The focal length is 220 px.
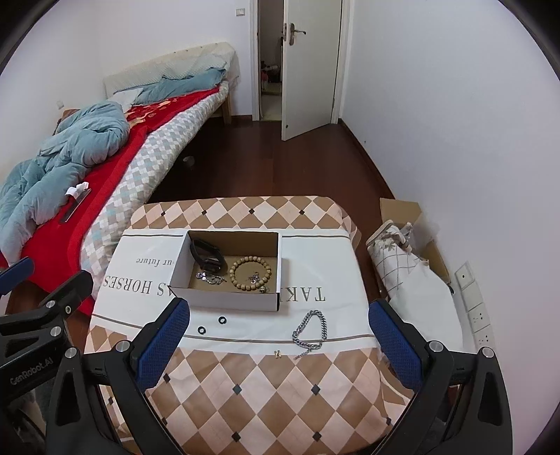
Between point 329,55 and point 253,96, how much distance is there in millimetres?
896

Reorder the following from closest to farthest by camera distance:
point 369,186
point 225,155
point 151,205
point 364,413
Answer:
point 364,413 → point 151,205 → point 369,186 → point 225,155

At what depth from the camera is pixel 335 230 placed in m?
0.486

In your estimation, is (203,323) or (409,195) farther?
(409,195)

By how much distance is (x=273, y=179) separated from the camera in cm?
137.7

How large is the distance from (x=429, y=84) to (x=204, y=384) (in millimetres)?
1327

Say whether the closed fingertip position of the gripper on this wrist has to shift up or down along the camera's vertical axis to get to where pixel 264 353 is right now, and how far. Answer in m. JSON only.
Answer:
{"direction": "down", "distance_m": 0.150}

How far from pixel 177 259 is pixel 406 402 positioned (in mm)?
493

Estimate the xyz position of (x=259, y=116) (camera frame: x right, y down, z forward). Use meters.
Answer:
(-0.205, -1.356, 2.124)

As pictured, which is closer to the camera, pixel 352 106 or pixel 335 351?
pixel 335 351

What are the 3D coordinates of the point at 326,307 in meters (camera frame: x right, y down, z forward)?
(0.087, 0.124, 0.367)

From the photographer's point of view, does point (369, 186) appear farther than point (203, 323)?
Yes

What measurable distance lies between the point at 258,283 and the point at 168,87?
205.3 cm

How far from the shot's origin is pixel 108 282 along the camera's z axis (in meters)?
0.375

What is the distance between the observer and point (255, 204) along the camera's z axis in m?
0.539

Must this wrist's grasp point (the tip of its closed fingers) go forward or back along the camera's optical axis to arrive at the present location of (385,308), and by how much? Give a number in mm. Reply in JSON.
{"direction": "back", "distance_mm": 38}

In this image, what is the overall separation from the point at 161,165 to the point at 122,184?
0.648 ft

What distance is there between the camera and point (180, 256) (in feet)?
1.163

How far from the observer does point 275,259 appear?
431 mm

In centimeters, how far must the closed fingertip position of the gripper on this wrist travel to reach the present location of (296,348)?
24.0

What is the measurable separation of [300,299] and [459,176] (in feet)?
2.615

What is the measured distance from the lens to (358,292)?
38.6 cm

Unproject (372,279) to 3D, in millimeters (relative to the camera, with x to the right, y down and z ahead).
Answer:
(422, 185, 891)

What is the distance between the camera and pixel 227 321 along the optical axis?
345 millimetres

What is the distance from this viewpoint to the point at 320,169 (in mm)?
1475

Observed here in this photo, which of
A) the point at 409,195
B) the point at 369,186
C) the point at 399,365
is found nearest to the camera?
the point at 399,365

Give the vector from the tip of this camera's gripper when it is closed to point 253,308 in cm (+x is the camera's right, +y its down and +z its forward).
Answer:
(-4.4, 8.3, 22.2)
